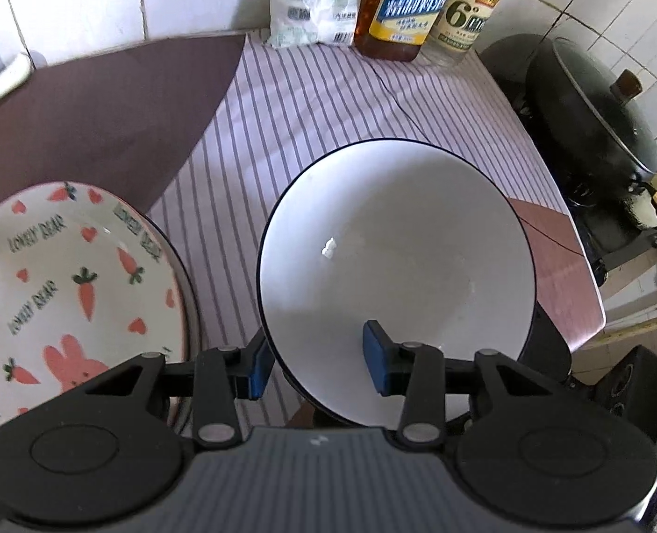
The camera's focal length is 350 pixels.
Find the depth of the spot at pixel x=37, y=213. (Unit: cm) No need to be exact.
19 centimeters.
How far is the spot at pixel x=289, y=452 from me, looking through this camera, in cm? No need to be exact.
6 centimeters.
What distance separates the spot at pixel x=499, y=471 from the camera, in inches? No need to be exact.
2 inches.
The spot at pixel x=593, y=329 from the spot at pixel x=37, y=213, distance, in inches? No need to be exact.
22 inches.
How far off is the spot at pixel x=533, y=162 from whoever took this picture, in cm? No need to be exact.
40 centimeters.
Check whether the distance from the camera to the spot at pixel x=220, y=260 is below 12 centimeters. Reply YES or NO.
NO.
